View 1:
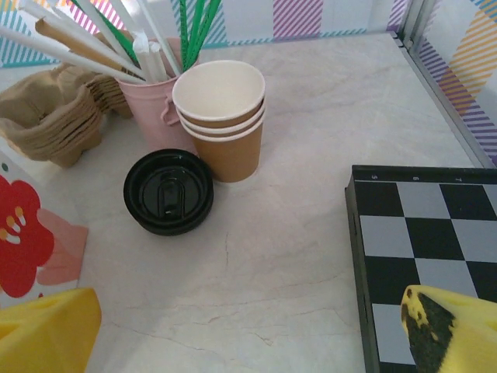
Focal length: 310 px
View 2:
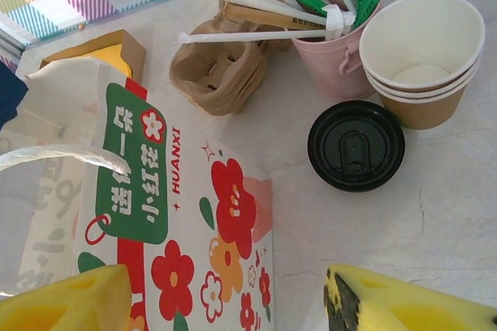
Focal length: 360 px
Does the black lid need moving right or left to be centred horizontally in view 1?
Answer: right
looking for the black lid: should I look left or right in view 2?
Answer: right
